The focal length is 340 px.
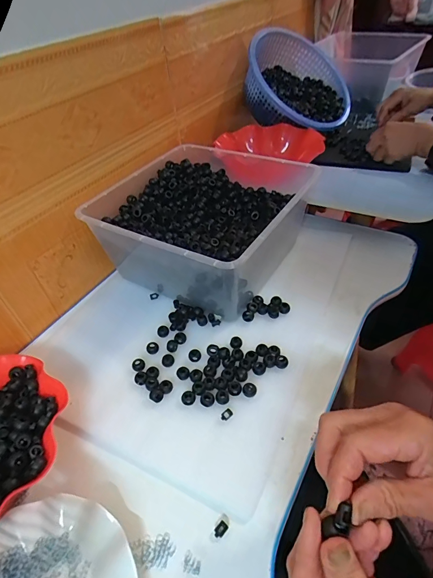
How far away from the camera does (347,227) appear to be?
0.704 meters

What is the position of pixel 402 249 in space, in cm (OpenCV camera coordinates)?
(34.5, -7.3, 63.9)

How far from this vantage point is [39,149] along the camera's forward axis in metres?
0.468

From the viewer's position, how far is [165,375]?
1.532 ft

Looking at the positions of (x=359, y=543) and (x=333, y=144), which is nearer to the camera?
(x=359, y=543)

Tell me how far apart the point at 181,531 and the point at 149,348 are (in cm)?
23.0

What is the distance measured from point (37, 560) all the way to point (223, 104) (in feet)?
2.992

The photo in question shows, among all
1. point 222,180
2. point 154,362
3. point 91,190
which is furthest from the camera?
point 222,180

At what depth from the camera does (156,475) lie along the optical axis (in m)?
0.388

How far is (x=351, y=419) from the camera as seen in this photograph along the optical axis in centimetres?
25.6

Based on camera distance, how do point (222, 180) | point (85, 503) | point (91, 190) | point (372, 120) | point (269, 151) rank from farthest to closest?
1. point (372, 120)
2. point (269, 151)
3. point (222, 180)
4. point (91, 190)
5. point (85, 503)

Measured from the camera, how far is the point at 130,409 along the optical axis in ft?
1.450

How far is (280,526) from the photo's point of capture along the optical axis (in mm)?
345

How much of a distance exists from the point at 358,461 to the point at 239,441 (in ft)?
0.639

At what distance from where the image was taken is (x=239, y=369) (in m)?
0.461

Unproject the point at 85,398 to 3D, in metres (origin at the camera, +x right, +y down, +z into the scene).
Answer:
(-0.175, 0.146, 0.460)

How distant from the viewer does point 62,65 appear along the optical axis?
1.519ft

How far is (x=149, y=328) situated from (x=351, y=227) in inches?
18.08

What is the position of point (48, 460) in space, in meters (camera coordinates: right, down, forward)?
(-0.175, 0.179, 0.359)

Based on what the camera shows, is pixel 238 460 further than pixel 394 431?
Yes

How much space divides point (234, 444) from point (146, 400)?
0.414 feet

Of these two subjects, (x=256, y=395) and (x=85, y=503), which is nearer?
(x=85, y=503)

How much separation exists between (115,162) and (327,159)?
48.9cm
